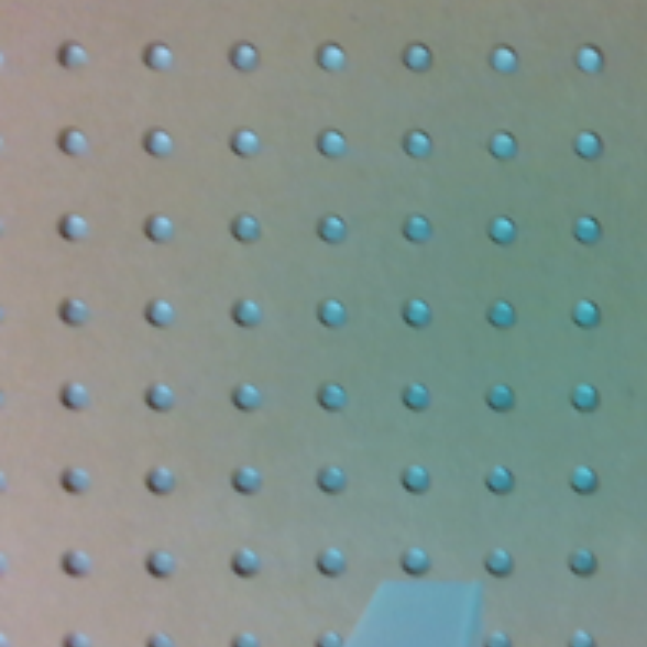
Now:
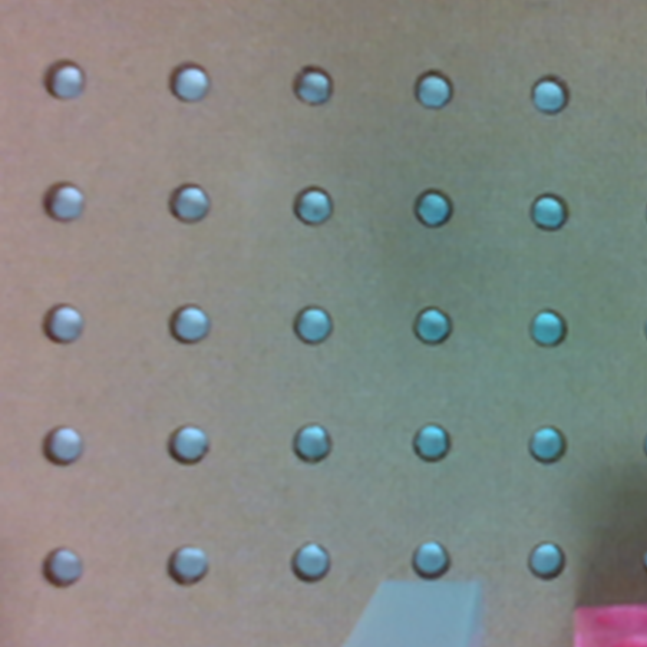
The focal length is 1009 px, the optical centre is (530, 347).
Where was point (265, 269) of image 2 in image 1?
[636, 609]
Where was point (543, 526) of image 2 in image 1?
out of view
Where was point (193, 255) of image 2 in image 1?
[587, 601]
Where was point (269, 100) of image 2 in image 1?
[639, 493]
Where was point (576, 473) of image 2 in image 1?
out of view
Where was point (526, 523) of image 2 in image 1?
out of view
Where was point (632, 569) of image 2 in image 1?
out of view
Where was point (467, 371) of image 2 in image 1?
out of view
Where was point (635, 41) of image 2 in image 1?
out of view
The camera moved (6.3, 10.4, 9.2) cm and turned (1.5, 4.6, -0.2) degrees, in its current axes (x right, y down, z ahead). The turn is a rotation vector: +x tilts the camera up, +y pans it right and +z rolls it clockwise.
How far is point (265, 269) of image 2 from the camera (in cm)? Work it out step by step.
In image 1: (636, 609)
Lens distortion: small
Without the rotation = (636, 609) rotated by (-1.5, -4.6, 0.2) degrees = (554, 636)
Disparity in y = 636 - 269 = 367 px
Pixels from centre = 636 - 347 = 289 px
Depth = (focal length * move down - pixels from centre * move ahead) / disparity = (1009 * 10.4 - 289 * 9.2) / 367 = (10493.6 - 2658.8) / 367 = 7834.8 / 367 = 21.3 cm
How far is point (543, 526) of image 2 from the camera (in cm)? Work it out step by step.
In image 1: out of view, so can't triangulate
Depth ~ 22.0 cm
